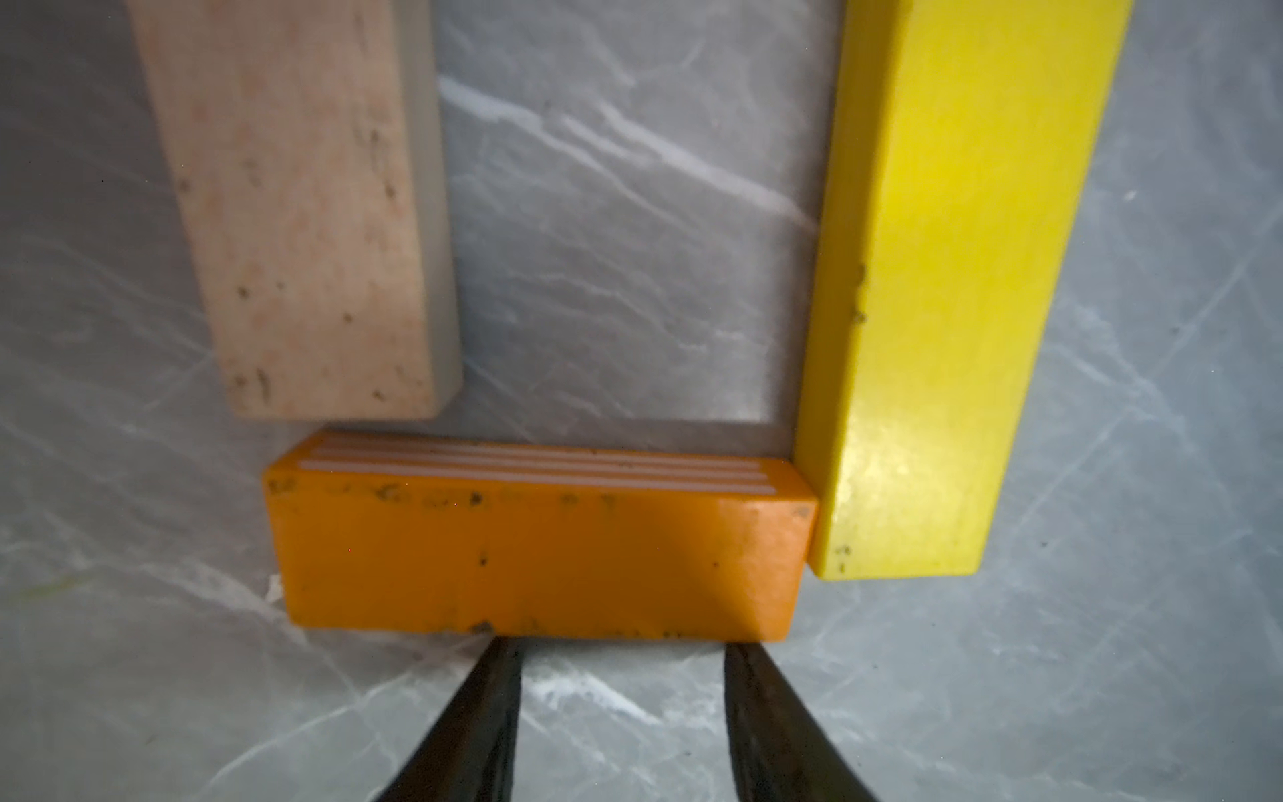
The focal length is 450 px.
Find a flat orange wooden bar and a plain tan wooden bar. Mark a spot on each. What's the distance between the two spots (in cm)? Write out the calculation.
Flat orange wooden bar: pixel (541, 556), depth ≈ 7.2 cm
Plain tan wooden bar: pixel (306, 208), depth ≈ 5.6 cm
Difference in the image plane ≈ 5.3 cm
Depth difference = 7.2 − 5.6 = 1.6 cm
Total distance = √(difference in the image plane² + depth difference²) = √(5.3² + 1.6²) = 5.5 cm
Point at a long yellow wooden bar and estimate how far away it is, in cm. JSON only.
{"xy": [931, 313], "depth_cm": 6.6}
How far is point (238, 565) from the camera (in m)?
0.086
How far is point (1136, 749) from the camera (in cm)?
11.6
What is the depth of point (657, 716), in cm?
10.4
